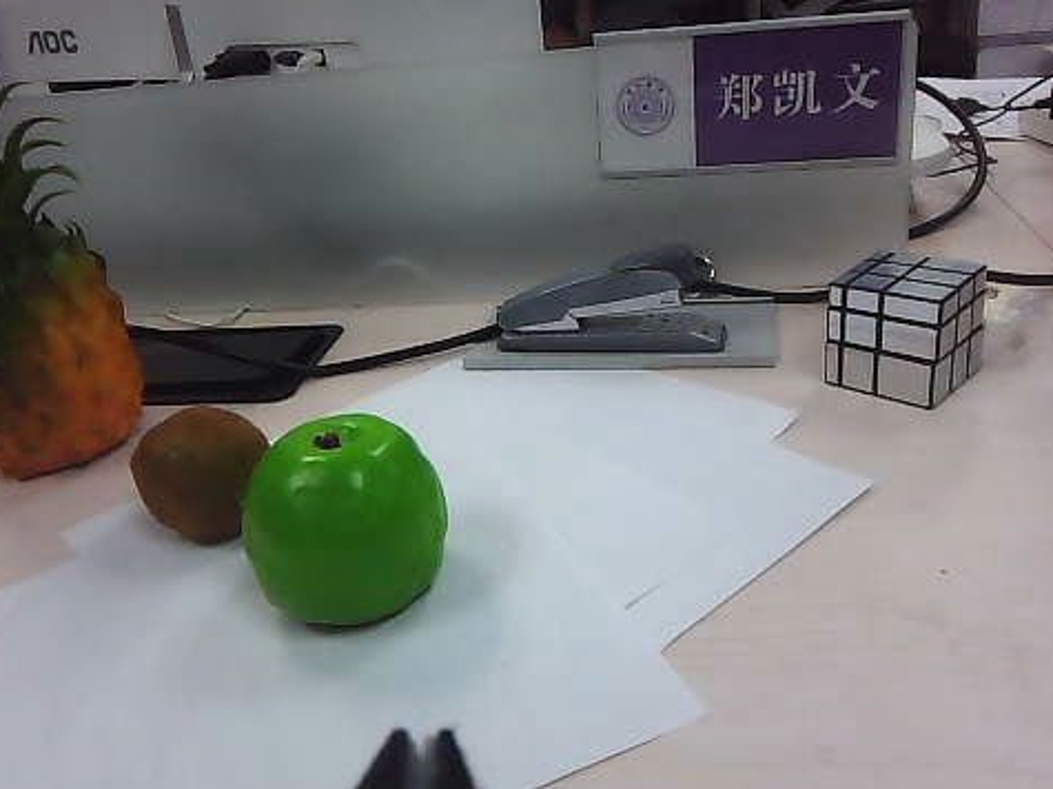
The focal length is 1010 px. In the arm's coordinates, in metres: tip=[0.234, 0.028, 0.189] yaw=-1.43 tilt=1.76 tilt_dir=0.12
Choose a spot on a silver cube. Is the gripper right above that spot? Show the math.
Silver cube: at (905, 324)
Spot straight below the gripper: below the image
Error right in the image ≈ 0.180 m
Error up in the image ≈ 0.394 m
Image right, in the arm's axes = (cos(yaw), sin(yaw)) = (cos(-1.43), sin(-1.43)) = (0.140, -0.990)
Image up, in the arm's axes = (-sin(yaw), cos(yaw)) = (0.990, 0.140)
Move = error right * image right + error up * image up = 0.180 * (0.140, -0.990) + 0.394 * (0.990, 0.140) = (0.415, -0.123) m
Target = tip + move = (0.234, 0.028) + (0.415, -0.123) = (0.649, -0.095) m
Length of the move = sqrt(0.415^2 + (-0.123)^2) = 0.433 m
Lined up (within 0.02 m)? 0.433 >= 0.02, so no
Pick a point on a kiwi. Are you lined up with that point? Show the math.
Kiwi: at (198, 470)
Spot straight below the gripper: below the image
Error right in the image ≈ -0.149 m
Error up in the image ≈ 0.314 m
Image right, in the arm's axes = (cos(yaw), sin(yaw)) = (cos(-1.43), sin(-1.43)) = (0.140, -0.990)
Image up, in the arm's axes = (-sin(yaw), cos(yaw)) = (0.990, 0.140)
Move = error right * image right + error up * image up = -0.149 * (0.140, -0.990) + 0.314 * (0.990, 0.140) = (0.290, 0.191) m
Target = tip + move = (0.234, 0.028) + (0.290, 0.191) = (0.524, 0.219) m
Length of the move = sqrt(0.290^2 + 0.191^2) = 0.347 m
Lined up (within 0.02 m)? 0.347 >= 0.02, so no
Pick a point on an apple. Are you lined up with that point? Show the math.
Apple: at (346, 517)
Spot straight below the gripper: below the image
Error right in the image ≈ -0.070 m
Error up in the image ≈ 0.242 m
Image right, in the arm's axes = (cos(yaw), sin(yaw)) = (cos(-1.43), sin(-1.43)) = (0.140, -0.990)
Image up, in the arm's axes = (-sin(yaw), cos(yaw)) = (0.990, 0.140)
Move = error right * image right + error up * image up = -0.070 * (0.140, -0.990) + 0.242 * (0.990, 0.140) = (0.230, 0.103) m
Target = tip + move = (0.234, 0.028) + (0.230, 0.103) = (0.464, 0.131) m
Length of the move = sqrt(0.230^2 + 0.103^2) = 0.252 m
Lined up (within 0.02 m)? 0.252 >= 0.02, so no
